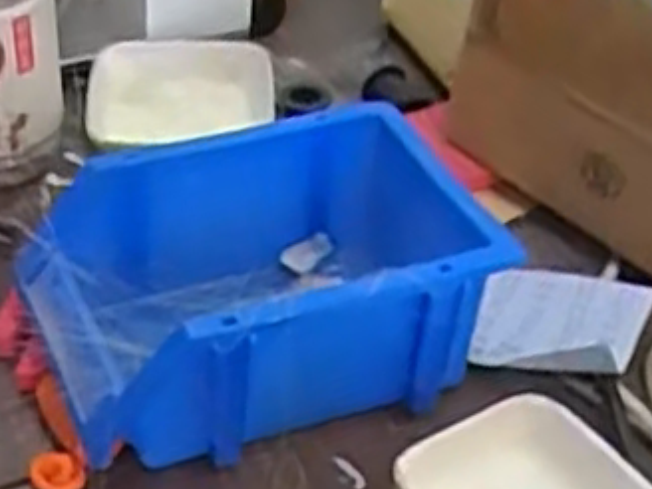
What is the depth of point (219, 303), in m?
0.48
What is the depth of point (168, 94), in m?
0.69
